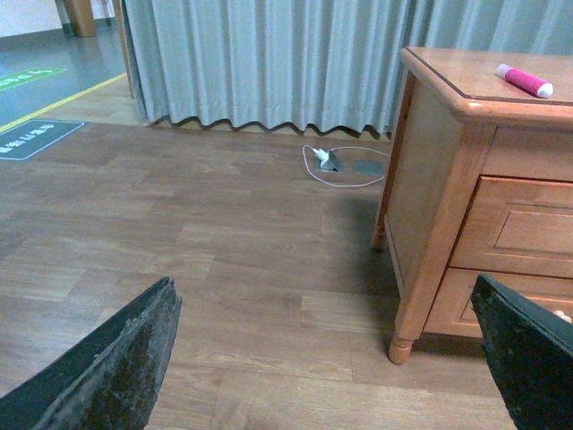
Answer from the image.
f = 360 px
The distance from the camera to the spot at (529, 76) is 42.5 cm.
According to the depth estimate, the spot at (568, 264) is 51.2 cm from the camera.
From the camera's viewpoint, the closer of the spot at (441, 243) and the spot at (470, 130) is the spot at (470, 130).
